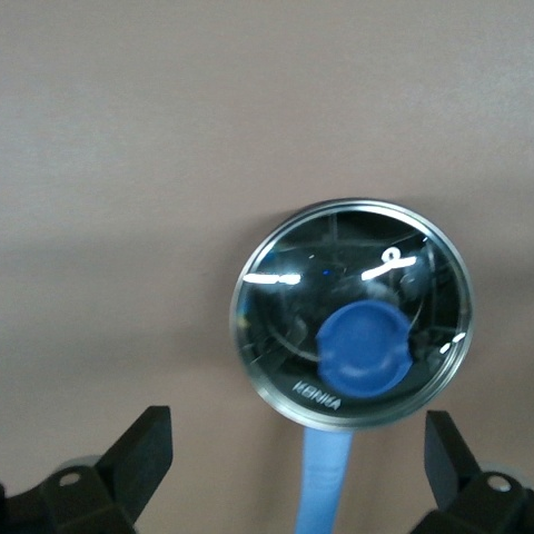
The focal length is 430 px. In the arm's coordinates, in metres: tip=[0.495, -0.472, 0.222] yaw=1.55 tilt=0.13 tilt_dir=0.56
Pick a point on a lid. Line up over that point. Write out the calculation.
Lid: at (300, 323)
Where the gripper would land: (296, 318)
Offset right in the image ≈ 0.002 m
Offset up in the image ≈ -0.004 m
Image right, in the arm's axes = (cos(yaw), sin(yaw)) = (cos(1.55), sin(1.55)) = (0.021, 1.000)
Image up, in the arm's axes = (-sin(yaw), cos(yaw)) = (-1.000, 0.021)
Move = offset right · image right + offset up · image up = 0.002 · (0.021, 1.000) + (-0.004) · (-1.000, 0.021) = (0.004, 0.002) m
New position = tip + move = (0.495, -0.472) + (0.004, 0.002) = (0.499, -0.470) m
Length of the move = √(0.004² + 0.002²) = 0.004 m
Lined up to begin with (within 0.02 m)? 0.004 < 0.02, so yes
